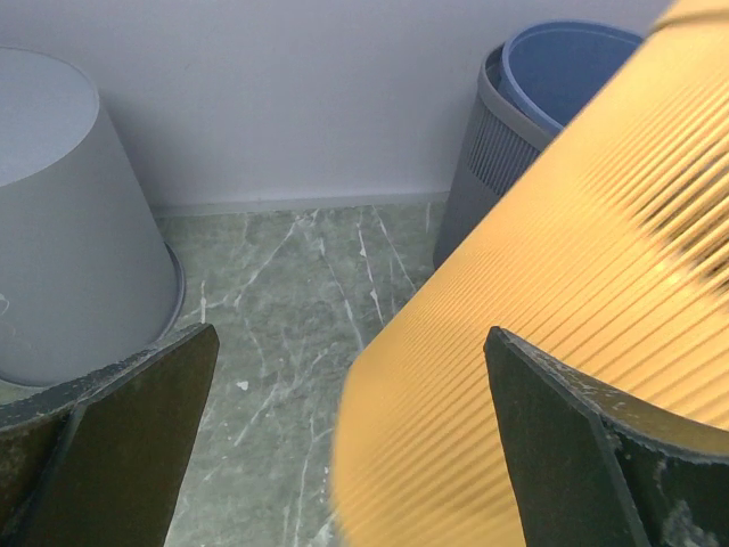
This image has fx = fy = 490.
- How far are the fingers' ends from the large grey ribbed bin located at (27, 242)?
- around 36.4 cm
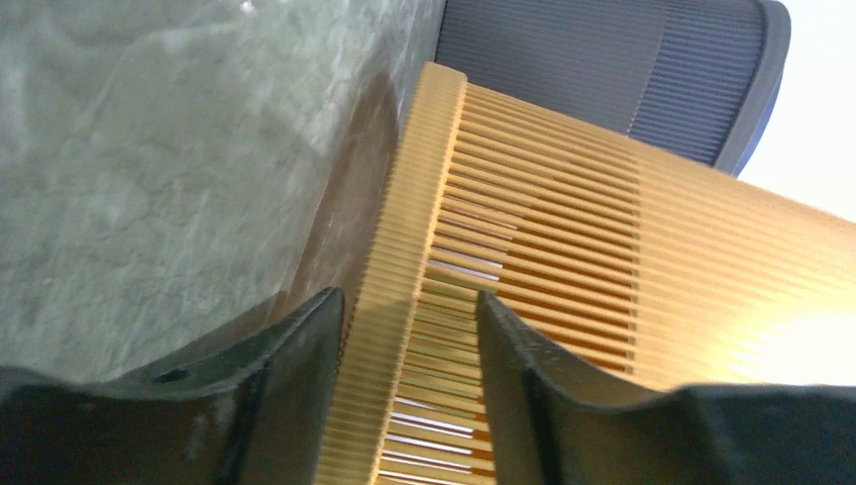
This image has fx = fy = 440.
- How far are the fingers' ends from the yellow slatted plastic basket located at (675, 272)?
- around 10.1 cm
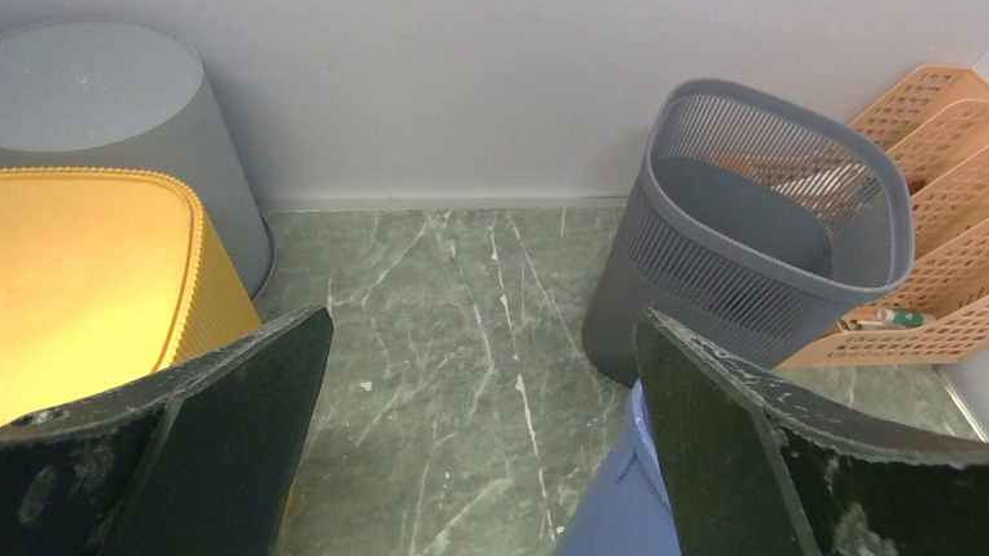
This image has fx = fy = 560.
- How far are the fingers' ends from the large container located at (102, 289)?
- around 29.6 cm
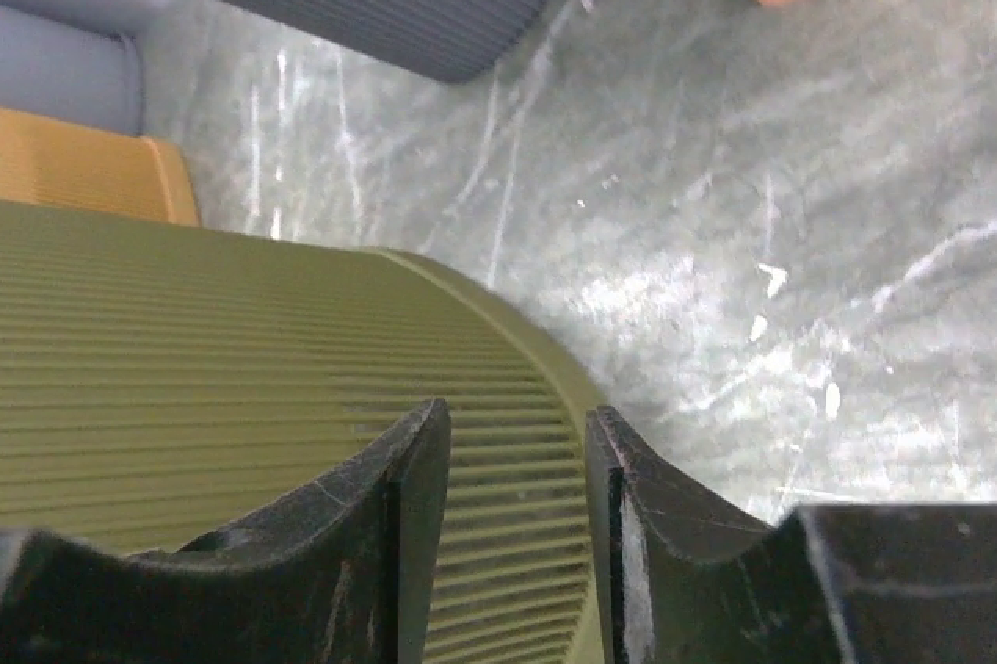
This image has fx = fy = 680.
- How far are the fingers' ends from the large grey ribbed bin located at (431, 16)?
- around 20.1 cm
